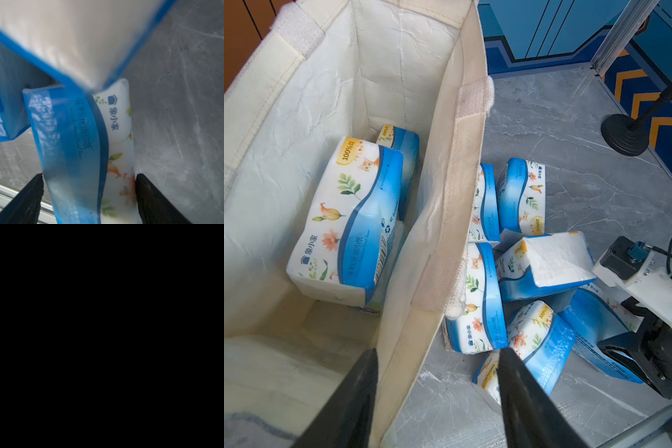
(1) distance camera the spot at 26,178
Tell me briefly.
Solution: Approximately 179 mm.
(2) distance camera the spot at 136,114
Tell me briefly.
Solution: Approximately 175 mm.
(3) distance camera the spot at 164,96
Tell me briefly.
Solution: Approximately 174 mm.
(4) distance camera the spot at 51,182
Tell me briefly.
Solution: Approximately 83 mm.
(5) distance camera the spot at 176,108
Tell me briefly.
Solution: Approximately 181 mm.
